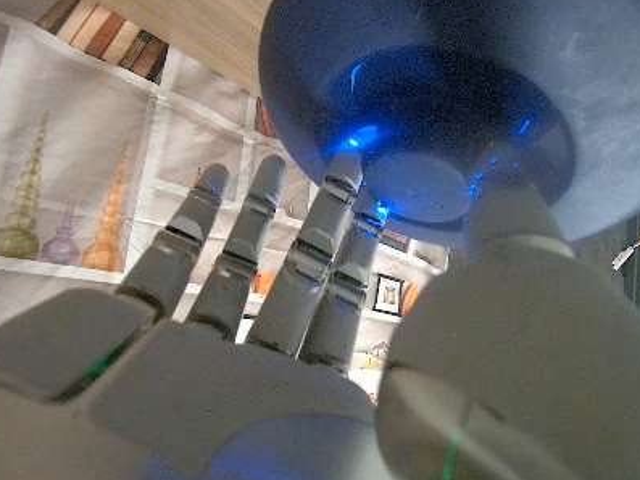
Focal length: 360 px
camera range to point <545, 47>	10.1 cm
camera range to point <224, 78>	72.4 cm
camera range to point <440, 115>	12.1 cm
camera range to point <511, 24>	9.9 cm
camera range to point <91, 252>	54.6 cm
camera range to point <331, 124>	13.8 cm
